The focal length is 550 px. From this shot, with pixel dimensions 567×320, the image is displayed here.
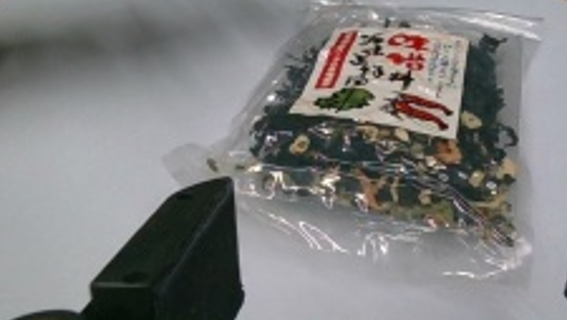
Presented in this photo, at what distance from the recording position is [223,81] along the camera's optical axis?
0.41 meters

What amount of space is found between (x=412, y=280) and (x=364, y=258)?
0.03 metres

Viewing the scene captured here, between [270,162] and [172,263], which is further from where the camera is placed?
[270,162]

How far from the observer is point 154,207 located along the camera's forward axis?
1.048 ft

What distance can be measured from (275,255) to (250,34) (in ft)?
0.74

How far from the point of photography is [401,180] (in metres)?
0.29

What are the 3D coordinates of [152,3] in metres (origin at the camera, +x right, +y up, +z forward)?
(-0.112, 0.136, 0.501)

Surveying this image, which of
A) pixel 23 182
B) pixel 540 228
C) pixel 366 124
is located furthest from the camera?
pixel 23 182

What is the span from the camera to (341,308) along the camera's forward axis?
0.26 m

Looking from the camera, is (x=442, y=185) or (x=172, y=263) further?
(x=442, y=185)

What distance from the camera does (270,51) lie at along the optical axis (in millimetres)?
432

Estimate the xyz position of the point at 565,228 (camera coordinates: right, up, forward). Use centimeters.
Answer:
(15.3, -3.7, 27.8)

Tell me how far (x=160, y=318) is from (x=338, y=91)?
0.940 ft

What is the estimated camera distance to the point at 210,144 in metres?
0.36

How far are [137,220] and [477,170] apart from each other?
189 millimetres

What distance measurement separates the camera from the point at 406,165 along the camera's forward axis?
0.955 ft

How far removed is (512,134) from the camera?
31.2 cm

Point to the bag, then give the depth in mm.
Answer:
(381, 124), 312 mm
